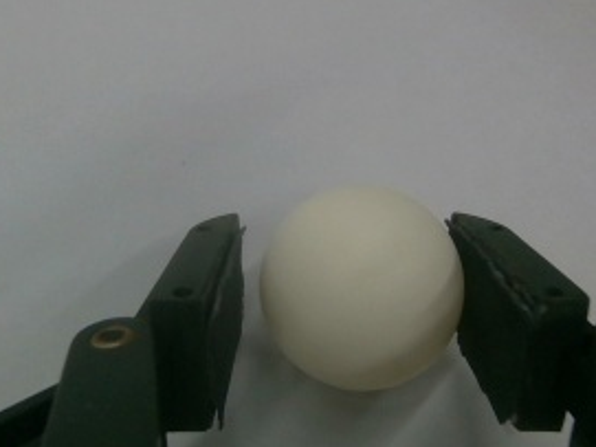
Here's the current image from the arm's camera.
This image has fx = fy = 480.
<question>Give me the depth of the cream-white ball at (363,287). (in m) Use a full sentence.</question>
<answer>Measured from the camera, the cream-white ball at (363,287) is 0.071 m away.</answer>
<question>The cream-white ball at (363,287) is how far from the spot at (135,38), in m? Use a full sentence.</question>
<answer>The distance from the spot at (135,38) to the cream-white ball at (363,287) is 0.131 m.</answer>
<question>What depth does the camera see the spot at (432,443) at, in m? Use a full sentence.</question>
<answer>Along the camera's viewing axis, the spot at (432,443) is 0.102 m out.</answer>
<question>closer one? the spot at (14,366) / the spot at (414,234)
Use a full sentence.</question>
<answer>Of the two, the spot at (14,366) and the spot at (414,234), the one nearest the camera is the spot at (414,234).</answer>
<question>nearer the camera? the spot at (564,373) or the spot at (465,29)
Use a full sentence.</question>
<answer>Of the spot at (564,373) and the spot at (465,29), the shallower in depth is the spot at (564,373).</answer>
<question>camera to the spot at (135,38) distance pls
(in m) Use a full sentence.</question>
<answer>By my estimate, the spot at (135,38) is 0.160 m from the camera.</answer>
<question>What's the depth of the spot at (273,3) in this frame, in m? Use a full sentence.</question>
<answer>Looking through the camera, the spot at (273,3) is about 0.176 m away.</answer>
